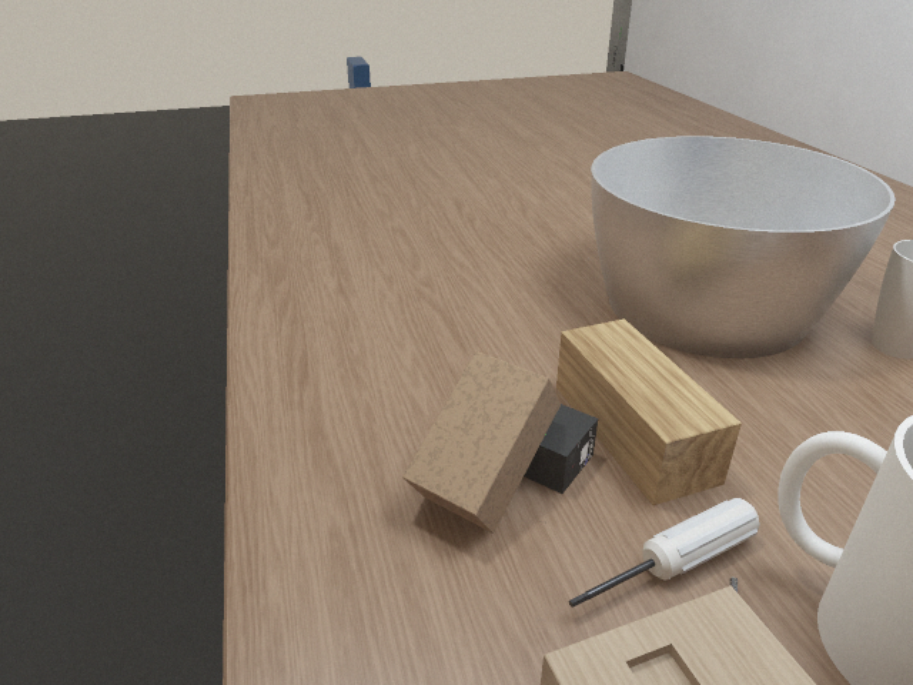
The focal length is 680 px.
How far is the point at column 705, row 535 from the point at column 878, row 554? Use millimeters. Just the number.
85
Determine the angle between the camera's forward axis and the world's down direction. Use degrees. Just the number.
57
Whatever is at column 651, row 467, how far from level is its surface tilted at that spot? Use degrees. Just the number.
90
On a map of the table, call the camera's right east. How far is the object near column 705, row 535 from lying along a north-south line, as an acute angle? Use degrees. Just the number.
62
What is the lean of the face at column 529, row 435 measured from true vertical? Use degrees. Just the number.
0
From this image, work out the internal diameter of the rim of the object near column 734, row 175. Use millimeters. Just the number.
215
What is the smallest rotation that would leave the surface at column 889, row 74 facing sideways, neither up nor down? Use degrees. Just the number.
0
